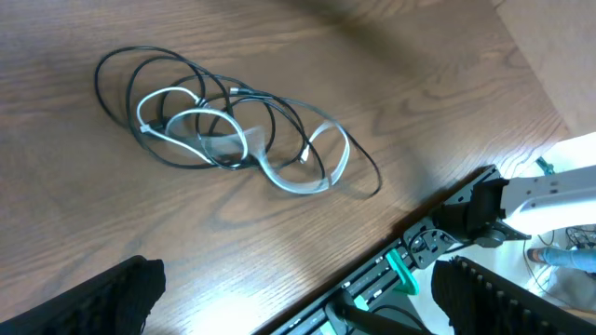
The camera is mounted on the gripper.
point [383, 283] camera distance:
47 centimeters
point [442, 208] camera distance:
52 centimeters
point [6, 221] camera distance:
34 centimeters
point [326, 202] camera distance:
49 centimeters
